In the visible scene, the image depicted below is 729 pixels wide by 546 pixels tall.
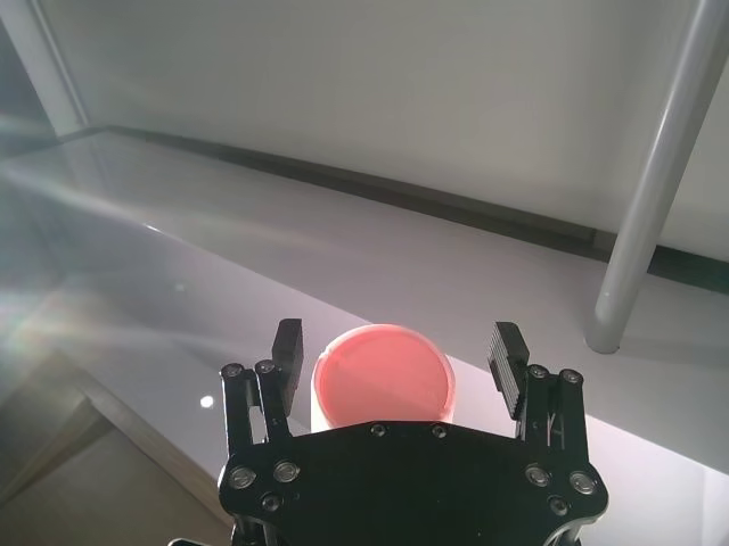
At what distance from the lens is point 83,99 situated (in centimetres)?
170.5

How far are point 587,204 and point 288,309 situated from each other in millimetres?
608

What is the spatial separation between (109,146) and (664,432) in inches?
70.24

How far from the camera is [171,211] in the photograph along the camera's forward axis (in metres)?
1.160

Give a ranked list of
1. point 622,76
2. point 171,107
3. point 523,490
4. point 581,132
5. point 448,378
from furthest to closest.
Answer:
point 171,107, point 581,132, point 622,76, point 448,378, point 523,490

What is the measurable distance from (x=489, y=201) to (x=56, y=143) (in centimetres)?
162.6

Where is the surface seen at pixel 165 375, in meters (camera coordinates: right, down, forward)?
(-0.636, 0.309, 1.410)

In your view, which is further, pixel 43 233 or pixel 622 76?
pixel 43 233

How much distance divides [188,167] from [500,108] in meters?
0.969

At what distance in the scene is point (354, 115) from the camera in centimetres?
101.3

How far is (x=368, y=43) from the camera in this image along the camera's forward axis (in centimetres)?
89.3

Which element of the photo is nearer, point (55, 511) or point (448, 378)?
point (448, 378)

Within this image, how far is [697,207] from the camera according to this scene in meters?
0.714

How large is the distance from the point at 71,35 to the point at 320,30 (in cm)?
111.2

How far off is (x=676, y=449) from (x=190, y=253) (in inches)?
37.98

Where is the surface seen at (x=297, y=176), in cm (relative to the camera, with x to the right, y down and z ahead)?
(-19.3, -28.2, 125.0)

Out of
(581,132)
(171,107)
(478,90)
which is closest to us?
(581,132)

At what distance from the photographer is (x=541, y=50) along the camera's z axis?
72.4 centimetres

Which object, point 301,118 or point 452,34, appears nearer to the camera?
point 452,34

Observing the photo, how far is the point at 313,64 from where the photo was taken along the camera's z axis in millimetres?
998

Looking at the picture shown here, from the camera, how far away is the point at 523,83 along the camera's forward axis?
768 mm

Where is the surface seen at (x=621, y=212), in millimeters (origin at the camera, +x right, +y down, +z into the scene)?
(454, -118, 797)

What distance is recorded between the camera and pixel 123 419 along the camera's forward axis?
135.5 cm
